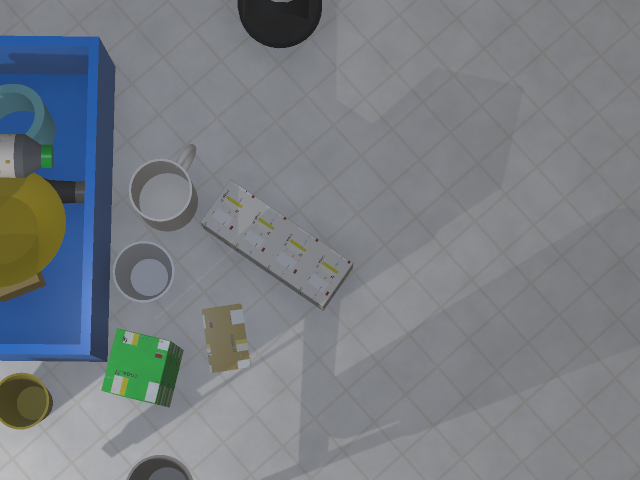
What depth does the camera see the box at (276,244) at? 2.24 metres
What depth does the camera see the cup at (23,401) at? 2.29 metres
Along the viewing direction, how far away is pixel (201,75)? 2.34 metres
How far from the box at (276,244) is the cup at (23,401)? 0.40 metres
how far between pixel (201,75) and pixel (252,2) 0.17 metres
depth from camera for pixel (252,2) 2.21 metres
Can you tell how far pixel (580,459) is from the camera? 2.28 metres
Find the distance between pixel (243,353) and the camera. 2.30 metres
